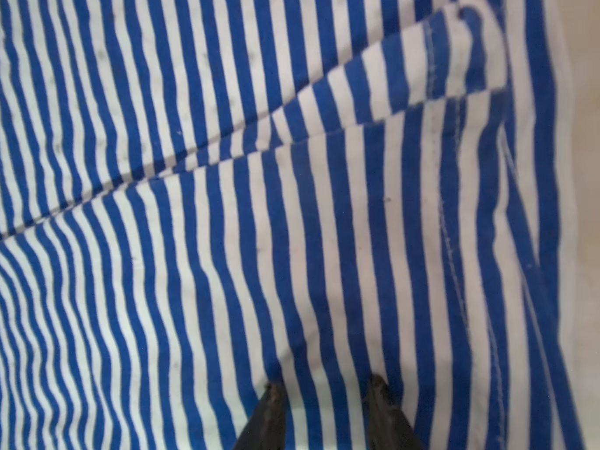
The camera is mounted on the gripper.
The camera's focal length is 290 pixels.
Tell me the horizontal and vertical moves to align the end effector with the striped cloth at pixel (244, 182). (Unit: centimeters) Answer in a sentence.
Along its own axes, the gripper should go toward the striped cloth by 2.5cm to the left and 5.6cm up.
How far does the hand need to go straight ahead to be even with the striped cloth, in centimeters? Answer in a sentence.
In the pointing direction, the distance still to close between the jaws and the striped cloth is 3.1cm.
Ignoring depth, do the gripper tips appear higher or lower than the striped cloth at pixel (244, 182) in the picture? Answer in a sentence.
In the picture, the gripper tips appear lower than the striped cloth at pixel (244, 182).
